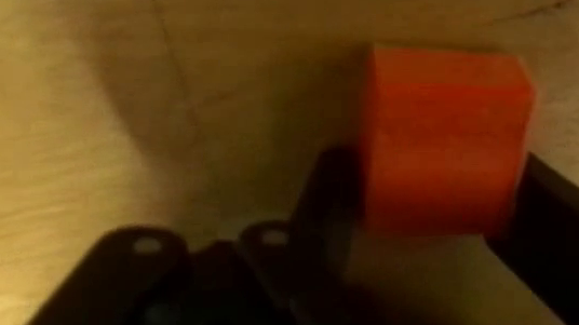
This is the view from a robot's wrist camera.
[INFO] estimated depth of the red-orange block near column 445, row 131: 13.5 cm
[INFO] estimated depth of the surface at column 134, row 93: 15.4 cm
[INFO] estimated depth of the surface at column 11, row 5: 14.4 cm
[INFO] estimated depth of the surface at column 543, row 7: 14.5 cm
[INFO] estimated depth of the surface at column 148, row 16: 14.5 cm
[INFO] estimated depth of the surface at column 355, row 126: 15.9 cm
[INFO] the red-orange block near column 445, row 131 ↔ the surface at column 134, row 93 distance: 6.0 cm
